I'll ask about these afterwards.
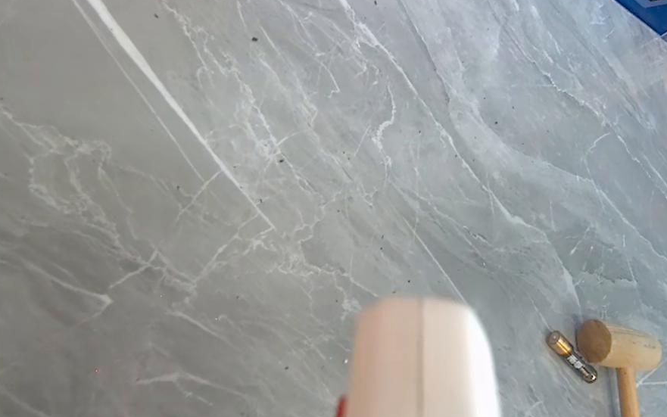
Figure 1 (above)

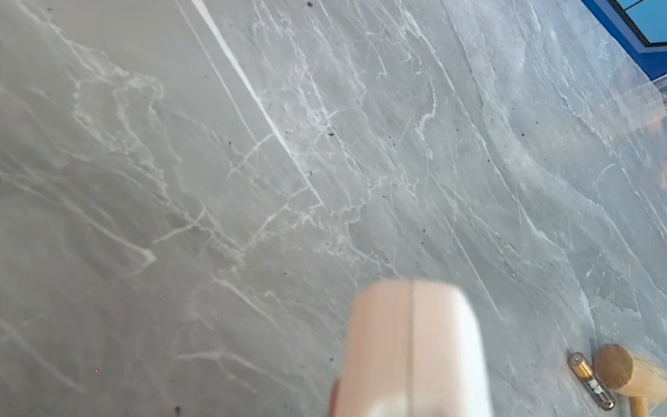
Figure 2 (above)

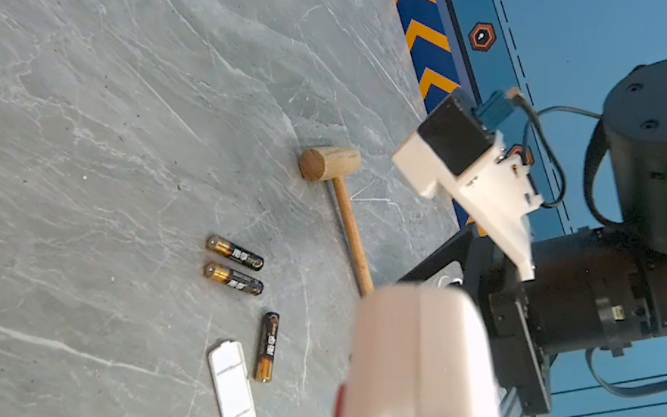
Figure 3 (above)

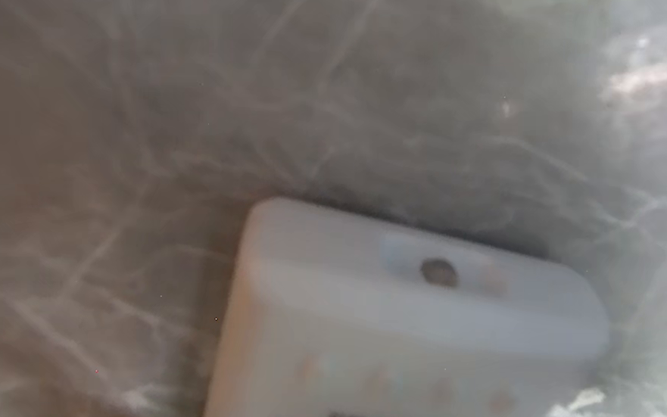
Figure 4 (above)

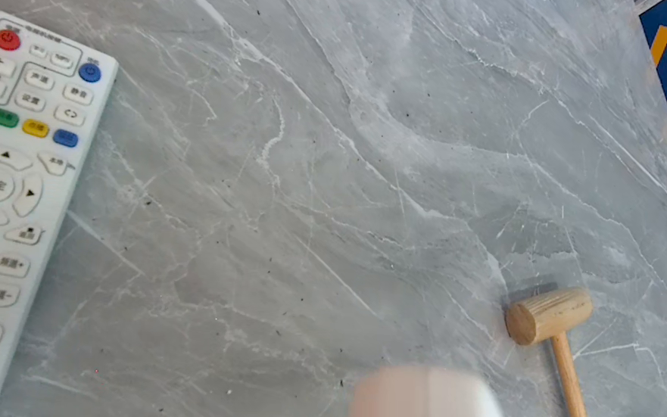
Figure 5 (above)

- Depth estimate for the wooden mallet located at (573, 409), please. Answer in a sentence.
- The wooden mallet located at (573, 409) is at a depth of 33.8cm.
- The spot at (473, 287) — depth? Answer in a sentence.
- From where the picture was taken, the spot at (473, 287) is about 34.1cm away.
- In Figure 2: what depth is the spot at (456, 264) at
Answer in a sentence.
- The camera sees the spot at (456, 264) at a depth of 25.5cm.
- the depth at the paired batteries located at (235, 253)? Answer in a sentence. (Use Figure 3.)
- From where the picture was taken, the paired batteries located at (235, 253) are about 35.1cm away.
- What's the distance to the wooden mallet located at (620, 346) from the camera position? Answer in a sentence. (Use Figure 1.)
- Seen from the camera, the wooden mallet located at (620, 346) lies at a depth of 31.3cm.
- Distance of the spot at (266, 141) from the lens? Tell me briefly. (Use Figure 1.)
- The scene depth at the spot at (266, 141) is 24.5cm.
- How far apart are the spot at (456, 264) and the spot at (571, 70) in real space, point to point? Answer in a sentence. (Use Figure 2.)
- A straight line from the spot at (456, 264) to the spot at (571, 70) would be 29.3cm long.
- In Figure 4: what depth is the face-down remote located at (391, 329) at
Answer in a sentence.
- In camera coordinates, the face-down remote located at (391, 329) has a depth of 6.1cm.
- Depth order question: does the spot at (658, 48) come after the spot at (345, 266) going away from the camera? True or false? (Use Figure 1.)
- true
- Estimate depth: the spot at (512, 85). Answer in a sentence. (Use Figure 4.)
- From where the picture was taken, the spot at (512, 85) is about 5.9cm away.
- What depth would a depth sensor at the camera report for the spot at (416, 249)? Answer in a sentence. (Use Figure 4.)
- By my estimate, the spot at (416, 249) is 6.6cm from the camera.
